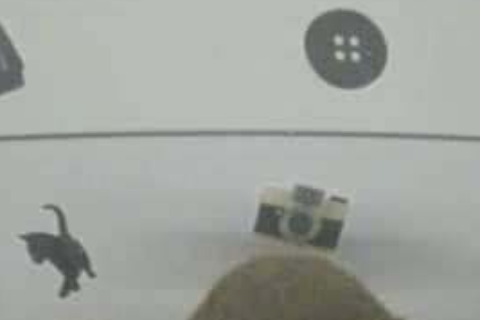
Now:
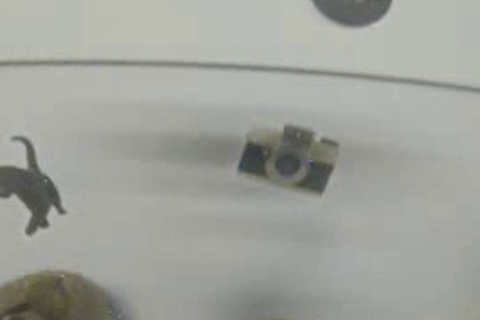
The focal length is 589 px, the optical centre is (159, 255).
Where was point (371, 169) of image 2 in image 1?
[380, 223]
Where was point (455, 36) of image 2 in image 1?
[450, 89]
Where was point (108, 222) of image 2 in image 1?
[135, 284]
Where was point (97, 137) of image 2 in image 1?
[123, 205]
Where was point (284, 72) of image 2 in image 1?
[292, 135]
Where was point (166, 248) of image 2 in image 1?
[191, 305]
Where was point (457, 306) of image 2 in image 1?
out of view
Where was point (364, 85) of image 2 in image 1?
[367, 143]
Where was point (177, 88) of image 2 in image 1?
[193, 155]
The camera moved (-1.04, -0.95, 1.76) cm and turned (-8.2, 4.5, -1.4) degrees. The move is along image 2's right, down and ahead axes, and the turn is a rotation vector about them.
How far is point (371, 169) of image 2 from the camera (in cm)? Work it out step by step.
Same point in image 1: (380, 223)
Lens distortion: too large to triangulate
Depth by eye ≈ 25.1 cm
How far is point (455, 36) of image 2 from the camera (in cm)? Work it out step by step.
Same point in image 1: (450, 89)
Lens distortion: too large to triangulate
Depth by eye ≈ 21.4 cm
